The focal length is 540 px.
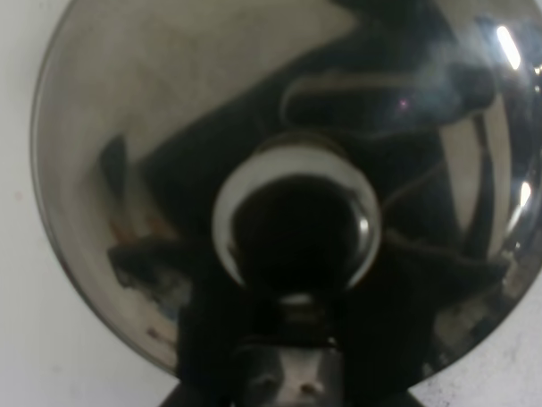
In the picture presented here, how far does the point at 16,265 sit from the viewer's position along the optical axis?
207 millimetres

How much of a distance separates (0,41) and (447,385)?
0.194 metres

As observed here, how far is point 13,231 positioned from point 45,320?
0.036 meters

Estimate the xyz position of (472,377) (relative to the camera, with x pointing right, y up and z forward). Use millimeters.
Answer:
(68, -58, 185)

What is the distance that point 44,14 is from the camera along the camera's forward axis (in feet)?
0.604

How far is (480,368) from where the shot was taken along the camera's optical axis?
0.184 metres

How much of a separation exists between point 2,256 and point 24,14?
0.089 meters

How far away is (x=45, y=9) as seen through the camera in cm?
18.4

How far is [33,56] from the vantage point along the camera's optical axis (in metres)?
0.188

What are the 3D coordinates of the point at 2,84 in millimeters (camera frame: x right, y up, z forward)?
(-95, 42, 193)

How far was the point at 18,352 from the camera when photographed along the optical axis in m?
0.215

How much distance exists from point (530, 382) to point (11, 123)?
7.85 inches

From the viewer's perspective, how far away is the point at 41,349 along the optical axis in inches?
8.38

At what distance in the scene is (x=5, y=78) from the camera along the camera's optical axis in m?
0.192

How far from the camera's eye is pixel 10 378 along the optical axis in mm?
218

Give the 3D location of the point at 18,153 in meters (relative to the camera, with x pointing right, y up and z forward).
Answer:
(-0.091, 0.018, 0.197)
